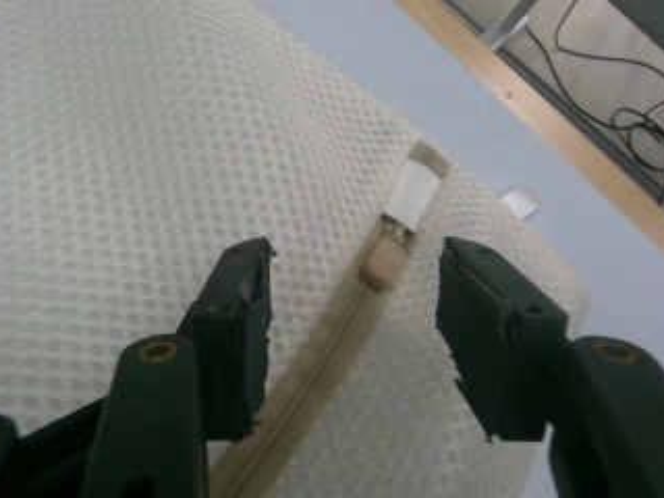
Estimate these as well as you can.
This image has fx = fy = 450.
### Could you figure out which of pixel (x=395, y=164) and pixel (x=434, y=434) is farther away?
Pixel (x=395, y=164)

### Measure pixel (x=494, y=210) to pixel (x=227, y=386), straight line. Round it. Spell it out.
Twelve centimetres

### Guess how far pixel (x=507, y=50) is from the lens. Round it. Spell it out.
One hundred twenty-four centimetres

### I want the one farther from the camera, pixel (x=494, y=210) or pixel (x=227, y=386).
Pixel (x=494, y=210)

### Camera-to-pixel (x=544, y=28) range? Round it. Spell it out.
One hundred thirty-five centimetres

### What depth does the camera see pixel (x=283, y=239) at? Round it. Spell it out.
Twelve centimetres

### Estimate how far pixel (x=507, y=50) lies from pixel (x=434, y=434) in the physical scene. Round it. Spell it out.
One hundred thirty-five centimetres

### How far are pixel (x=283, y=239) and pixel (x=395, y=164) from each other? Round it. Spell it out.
Five centimetres

